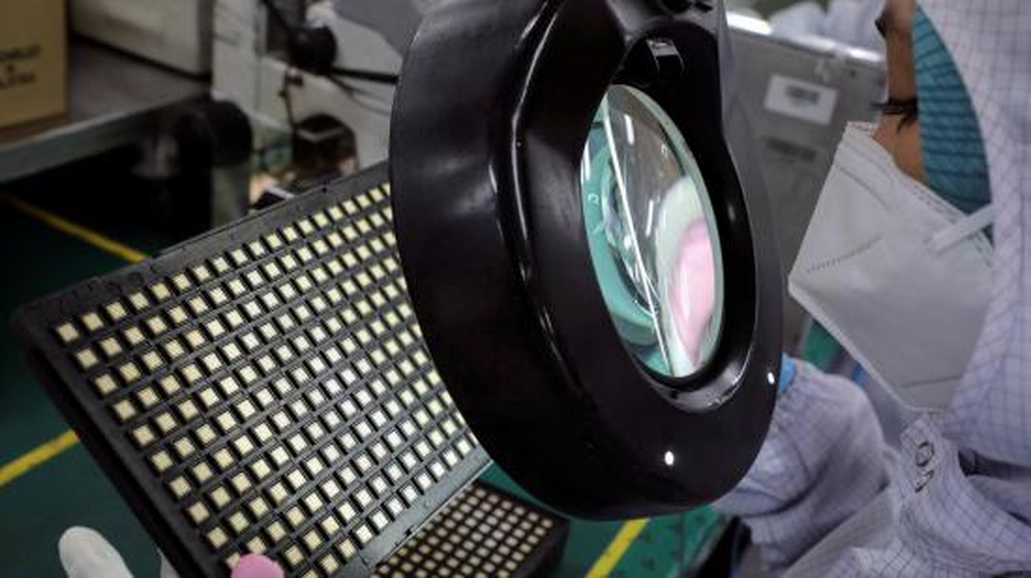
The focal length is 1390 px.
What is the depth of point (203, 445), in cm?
65.1
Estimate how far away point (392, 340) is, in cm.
75.8
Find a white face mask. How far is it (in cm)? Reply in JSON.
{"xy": [895, 273], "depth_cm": 68.8}
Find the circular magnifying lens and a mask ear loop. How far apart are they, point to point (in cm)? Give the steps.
Circular magnifying lens: at (651, 235), depth ≈ 65.5 cm
Mask ear loop: at (962, 229), depth ≈ 63.6 cm
Gap in the image plane ≈ 14.1 cm
Depth gap = 65.5 - 63.6 = 1.9 cm
Straight-line distance = √(gap in the image plane² + depth gap²) = √(14.1² + 1.9²) = 14.2 cm
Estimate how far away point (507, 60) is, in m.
0.54
